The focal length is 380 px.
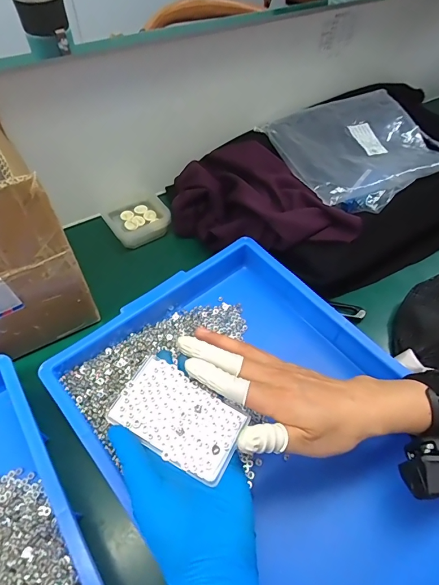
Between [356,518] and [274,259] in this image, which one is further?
[274,259]

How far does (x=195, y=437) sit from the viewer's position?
0.288 metres

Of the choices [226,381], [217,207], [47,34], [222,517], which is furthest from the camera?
[47,34]

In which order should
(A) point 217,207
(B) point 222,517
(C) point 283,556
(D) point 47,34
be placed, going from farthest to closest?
(D) point 47,34 > (A) point 217,207 > (C) point 283,556 > (B) point 222,517

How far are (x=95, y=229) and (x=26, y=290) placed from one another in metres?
0.184

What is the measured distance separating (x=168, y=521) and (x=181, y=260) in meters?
0.370

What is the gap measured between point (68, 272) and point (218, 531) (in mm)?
267

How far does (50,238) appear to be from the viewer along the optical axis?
33.9cm

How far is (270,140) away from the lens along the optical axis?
0.586 meters

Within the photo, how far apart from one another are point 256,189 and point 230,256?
9.6 cm

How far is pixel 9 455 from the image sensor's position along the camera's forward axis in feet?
1.241

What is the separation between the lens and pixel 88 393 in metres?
0.392

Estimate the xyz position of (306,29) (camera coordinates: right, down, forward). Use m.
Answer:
(0.125, -0.377, 0.518)

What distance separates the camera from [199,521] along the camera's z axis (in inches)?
9.66

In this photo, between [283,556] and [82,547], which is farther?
[283,556]

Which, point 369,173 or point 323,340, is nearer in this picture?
point 323,340

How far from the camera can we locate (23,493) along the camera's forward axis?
1.170ft

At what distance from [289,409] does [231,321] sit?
19.1 cm

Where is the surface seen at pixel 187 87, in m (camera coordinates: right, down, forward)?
(-0.049, -0.321, 0.574)

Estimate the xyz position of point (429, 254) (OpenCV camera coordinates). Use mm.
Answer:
(310, -57, 546)

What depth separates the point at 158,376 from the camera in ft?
1.016

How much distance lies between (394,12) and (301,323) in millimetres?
576

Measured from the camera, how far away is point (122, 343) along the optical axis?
428mm
